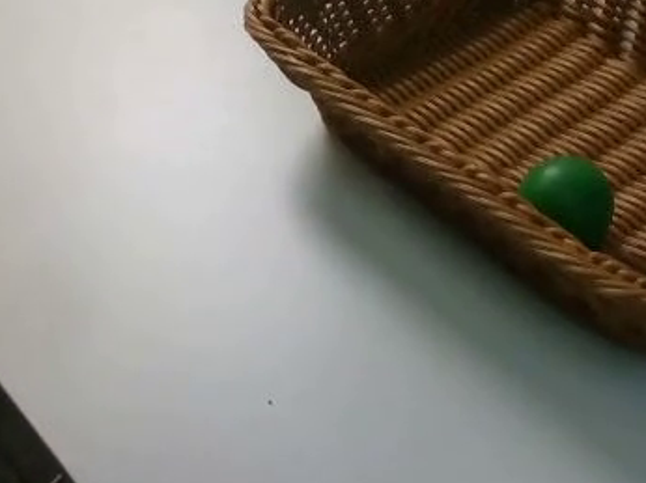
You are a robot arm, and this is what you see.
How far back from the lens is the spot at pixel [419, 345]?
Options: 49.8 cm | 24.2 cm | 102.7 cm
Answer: 49.8 cm
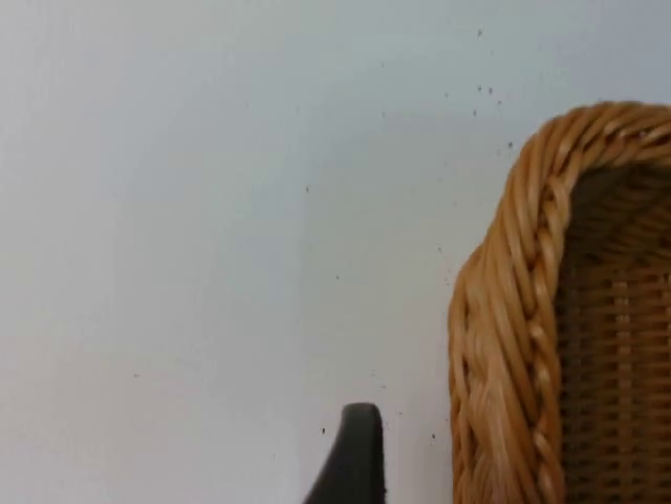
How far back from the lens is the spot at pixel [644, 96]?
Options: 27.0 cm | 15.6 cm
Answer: 27.0 cm
